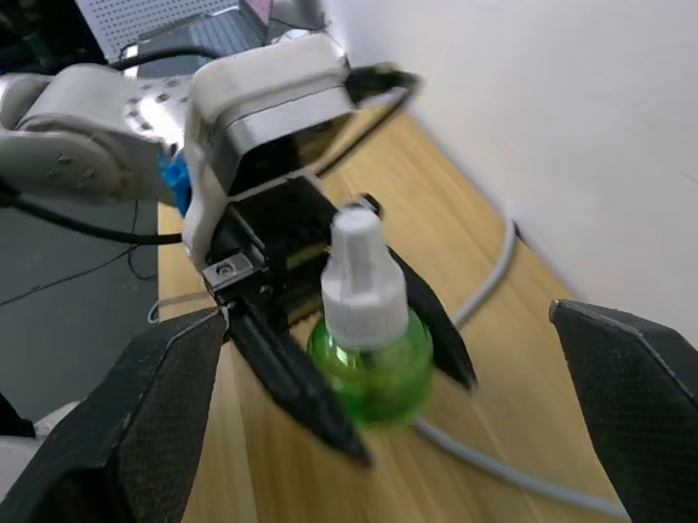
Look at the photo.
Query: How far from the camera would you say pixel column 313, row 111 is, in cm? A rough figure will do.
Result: Approx. 14 centimeters.
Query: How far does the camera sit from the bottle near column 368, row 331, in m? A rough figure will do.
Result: Approx. 0.15 meters.
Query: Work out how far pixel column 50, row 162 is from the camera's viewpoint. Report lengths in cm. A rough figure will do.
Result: Approx. 24 centimeters.
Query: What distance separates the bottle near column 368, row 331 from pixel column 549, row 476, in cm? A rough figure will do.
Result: Approx. 17 centimeters.
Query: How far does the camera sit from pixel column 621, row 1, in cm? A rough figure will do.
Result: Approx. 24 centimeters.
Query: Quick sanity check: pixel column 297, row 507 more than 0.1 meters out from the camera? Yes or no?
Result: Yes.
